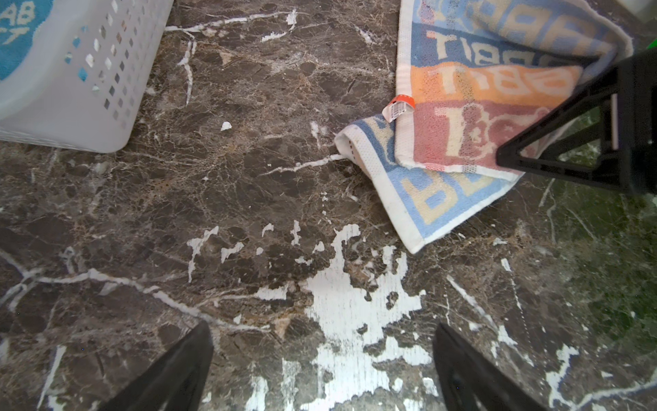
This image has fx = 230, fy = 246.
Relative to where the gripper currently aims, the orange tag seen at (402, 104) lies seventy-seven millimetres right and seventy millimetres up.
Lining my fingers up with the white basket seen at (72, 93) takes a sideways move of one hundred forty-one millimetres left.
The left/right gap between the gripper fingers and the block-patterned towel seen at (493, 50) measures one hundred ninety-six millimetres right.
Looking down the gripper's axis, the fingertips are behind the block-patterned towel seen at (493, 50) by two hundred thirty-five millimetres.
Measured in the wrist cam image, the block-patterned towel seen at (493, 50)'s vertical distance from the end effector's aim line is one hundred seventeen millimetres up.
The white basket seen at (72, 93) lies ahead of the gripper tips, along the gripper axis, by eighty-six millimetres.
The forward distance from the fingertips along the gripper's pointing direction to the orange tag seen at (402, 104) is one hundred sixty millimetres.
